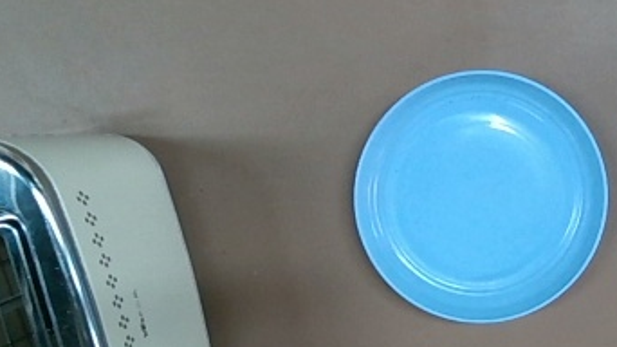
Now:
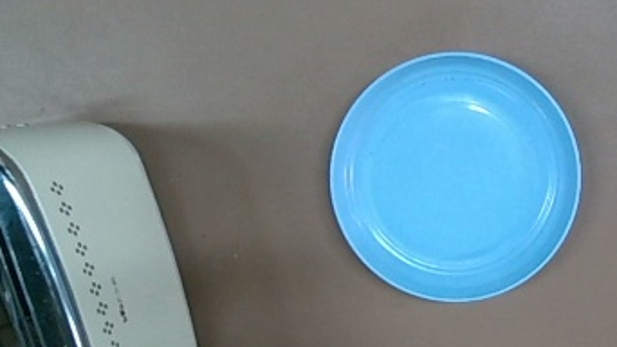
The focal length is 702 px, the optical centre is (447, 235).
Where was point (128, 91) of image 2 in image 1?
[152, 104]
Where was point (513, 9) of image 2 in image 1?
[541, 29]
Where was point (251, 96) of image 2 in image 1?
[276, 111]
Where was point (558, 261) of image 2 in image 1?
[582, 283]
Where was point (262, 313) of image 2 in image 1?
[280, 331]
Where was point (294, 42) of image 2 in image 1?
[321, 58]
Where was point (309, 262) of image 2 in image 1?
[329, 280]
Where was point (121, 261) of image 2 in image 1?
[143, 274]
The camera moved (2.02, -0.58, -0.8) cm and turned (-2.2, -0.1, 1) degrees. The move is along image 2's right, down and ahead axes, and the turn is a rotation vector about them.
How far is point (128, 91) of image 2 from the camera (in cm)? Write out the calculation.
Match in image 1: (152, 104)
Lens distortion: small
Without the rotation = (152, 104) rotated by (2.2, 0.1, -1) degrees = (149, 81)
Shift in x = 149 - 128 = 21 px
Pixels from centre = 149 - 447 = -298 px
Depth = (focal length * move right - pixels from centre * move ahead) / shift = (702 * 2.02 - (-298) * (-0.8)) / 21 = (1418.04 - 238.4) / 21 = 1179.64 / 21 = 56.2 cm
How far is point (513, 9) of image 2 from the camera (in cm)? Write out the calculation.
Match in image 1: (541, 29)
Lens distortion: small
Without the rotation = (541, 29) rotated by (2.2, 0.1, -1) degrees = (540, -2)
Shift in x = 540 - 513 = 27 px
Pixels from centre = 540 - 447 = 93 px
Depth = (focal length * move right - pixels from centre * move ahead) / shift = (702 * 2.02 - 93 * (-0.8)) / 27 = (1418.04 - (-74.4)) / 27 = 1492.44 / 27 = 55.3 cm
